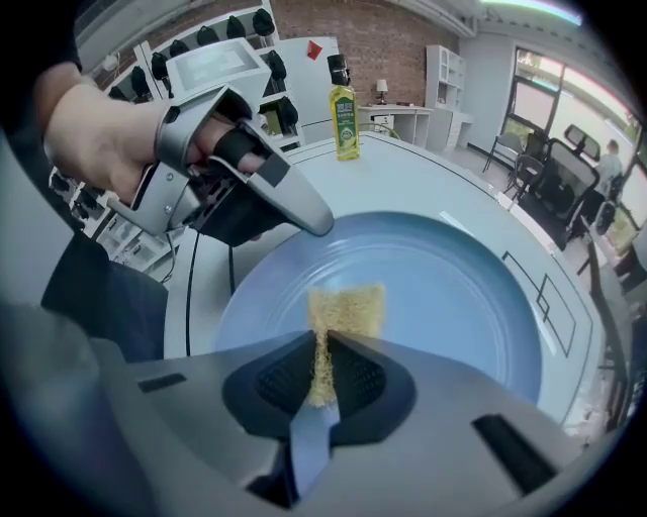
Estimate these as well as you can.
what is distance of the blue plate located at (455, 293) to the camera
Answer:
0.107 m
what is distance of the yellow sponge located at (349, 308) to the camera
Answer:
0.116 m
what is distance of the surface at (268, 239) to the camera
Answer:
0.198 m
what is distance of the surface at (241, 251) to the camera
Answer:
0.196 m
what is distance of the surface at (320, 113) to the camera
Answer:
1.186 m
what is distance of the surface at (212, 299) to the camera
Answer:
0.160 m
